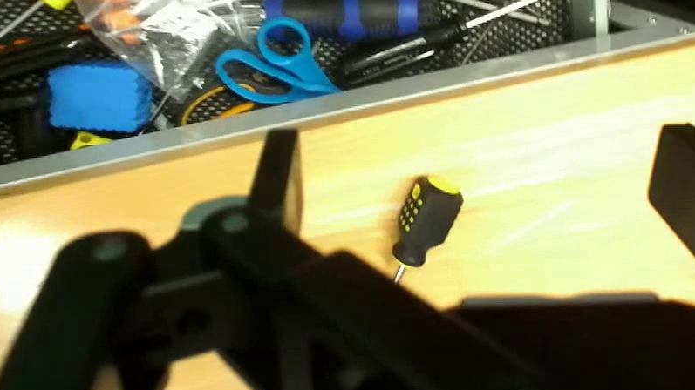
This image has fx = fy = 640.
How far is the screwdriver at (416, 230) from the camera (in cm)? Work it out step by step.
Real size ~ 3.4 cm
Endpoints: (397, 222), (444, 242)
Size in pixels = sqrt((444 - 397)**2 + (242 - 222)**2) = 51 px
Distance = focal length * real size / size in pixels = 640 * 3.4 / 51 = 42.7 cm
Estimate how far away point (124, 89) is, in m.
0.47
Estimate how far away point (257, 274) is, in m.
0.09
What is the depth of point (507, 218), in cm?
43.1
